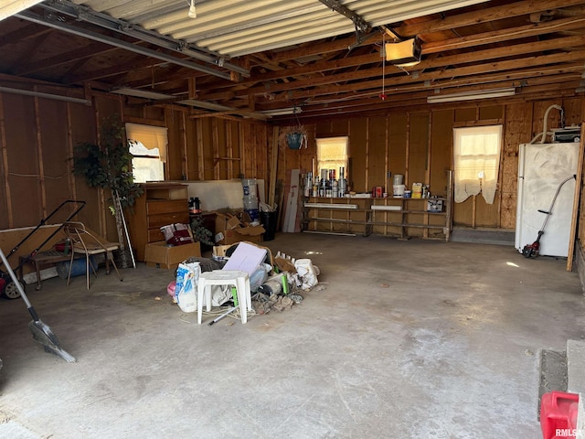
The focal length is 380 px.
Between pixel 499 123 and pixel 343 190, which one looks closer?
pixel 499 123

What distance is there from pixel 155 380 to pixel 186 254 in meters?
3.46

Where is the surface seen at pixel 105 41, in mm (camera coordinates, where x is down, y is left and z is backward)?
(-1597, 1679, -3408)

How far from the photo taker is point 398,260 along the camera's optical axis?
6.10 metres

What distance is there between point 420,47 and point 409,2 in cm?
154

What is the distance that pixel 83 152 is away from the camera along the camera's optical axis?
227 inches

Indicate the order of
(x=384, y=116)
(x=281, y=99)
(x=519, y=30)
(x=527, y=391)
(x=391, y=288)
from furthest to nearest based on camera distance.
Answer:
1. (x=384, y=116)
2. (x=281, y=99)
3. (x=391, y=288)
4. (x=519, y=30)
5. (x=527, y=391)

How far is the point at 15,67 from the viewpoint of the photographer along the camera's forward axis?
4895 mm

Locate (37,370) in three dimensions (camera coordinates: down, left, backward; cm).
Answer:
(107, 179, -267)

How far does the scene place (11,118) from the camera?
502 cm

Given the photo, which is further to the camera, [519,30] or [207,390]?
[519,30]

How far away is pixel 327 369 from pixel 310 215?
6846 millimetres

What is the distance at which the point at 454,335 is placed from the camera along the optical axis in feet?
10.5

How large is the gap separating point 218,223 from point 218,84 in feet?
8.74

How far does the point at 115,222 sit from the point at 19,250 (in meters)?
1.50

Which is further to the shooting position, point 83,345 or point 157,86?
point 157,86

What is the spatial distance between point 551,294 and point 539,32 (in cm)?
276

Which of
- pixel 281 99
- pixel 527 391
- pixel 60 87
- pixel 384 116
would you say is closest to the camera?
pixel 527 391

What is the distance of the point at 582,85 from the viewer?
6.09 m

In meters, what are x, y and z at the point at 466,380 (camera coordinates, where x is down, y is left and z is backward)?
(1.06, -1.14, -2.48)

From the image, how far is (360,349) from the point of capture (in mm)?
2945

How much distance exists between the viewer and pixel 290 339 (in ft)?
10.3

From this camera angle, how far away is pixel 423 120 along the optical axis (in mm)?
8062
